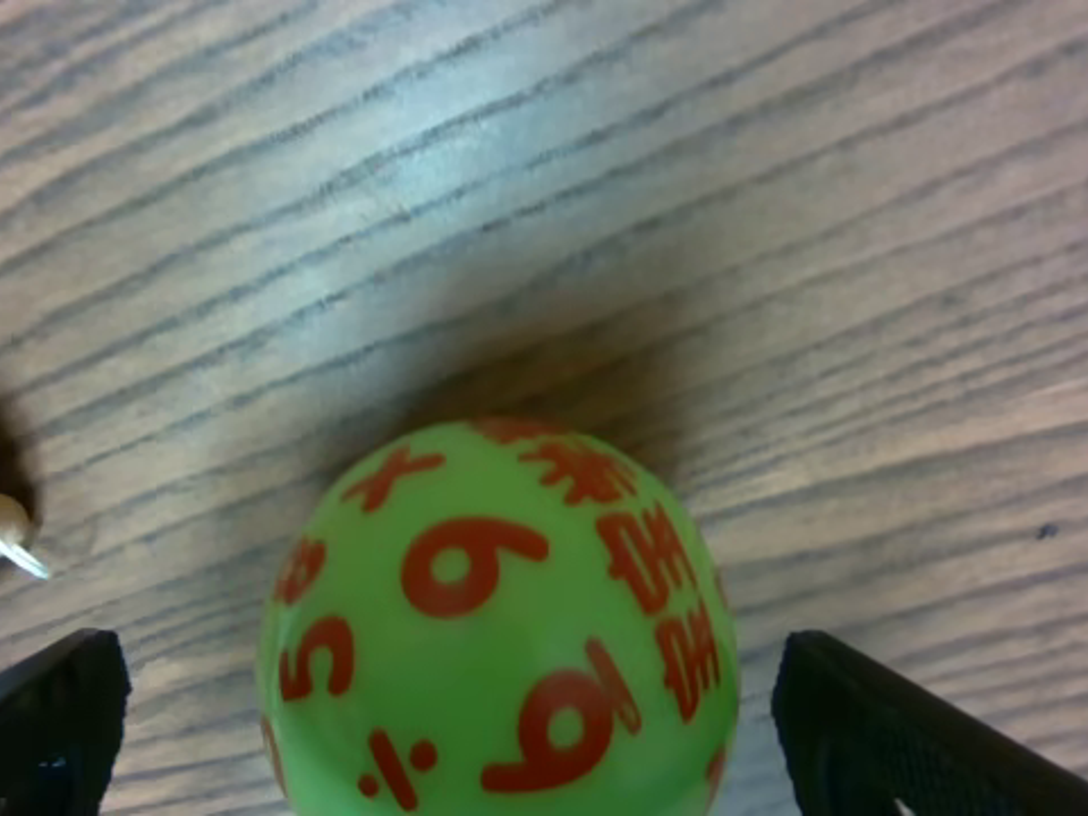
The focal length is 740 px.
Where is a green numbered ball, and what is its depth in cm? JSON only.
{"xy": [499, 658], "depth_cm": 7.3}
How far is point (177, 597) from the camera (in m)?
0.14
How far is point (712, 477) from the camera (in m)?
0.13
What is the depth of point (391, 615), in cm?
7.8
